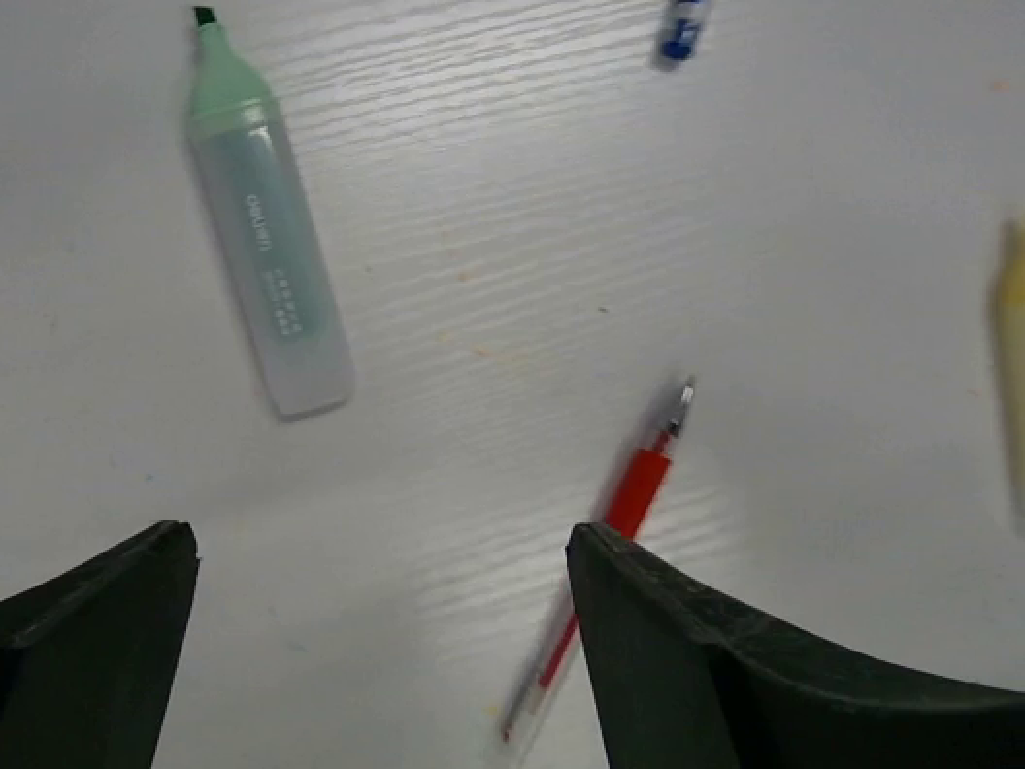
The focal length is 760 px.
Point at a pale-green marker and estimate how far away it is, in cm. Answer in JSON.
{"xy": [255, 191], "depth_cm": 19.9}
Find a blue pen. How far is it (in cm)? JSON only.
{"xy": [690, 4], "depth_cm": 20.4}
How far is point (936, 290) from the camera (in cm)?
23.4
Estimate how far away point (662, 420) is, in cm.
22.8
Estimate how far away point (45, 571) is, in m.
0.211
